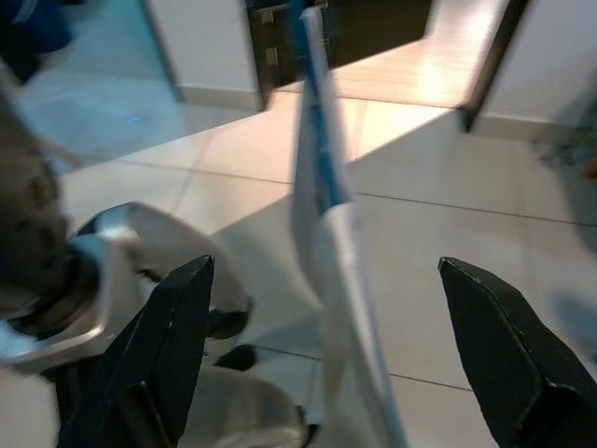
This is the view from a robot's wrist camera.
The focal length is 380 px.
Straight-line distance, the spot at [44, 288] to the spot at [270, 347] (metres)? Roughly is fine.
Looks like 0.75m.

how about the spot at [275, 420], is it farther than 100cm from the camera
no

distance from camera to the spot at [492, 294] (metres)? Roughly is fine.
I'd estimate 0.09m.

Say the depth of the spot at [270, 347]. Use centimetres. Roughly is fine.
About 96cm from the camera.

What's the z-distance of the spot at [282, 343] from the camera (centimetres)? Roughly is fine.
I'd say 96cm.

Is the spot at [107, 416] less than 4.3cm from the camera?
no

